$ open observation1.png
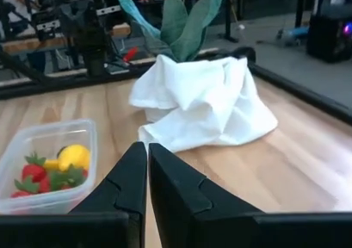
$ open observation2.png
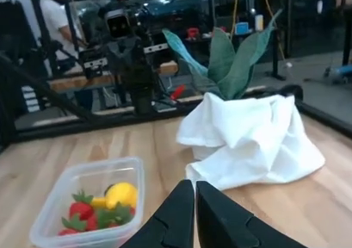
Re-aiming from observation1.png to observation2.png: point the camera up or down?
up

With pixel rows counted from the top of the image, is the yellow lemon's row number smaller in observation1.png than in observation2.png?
yes

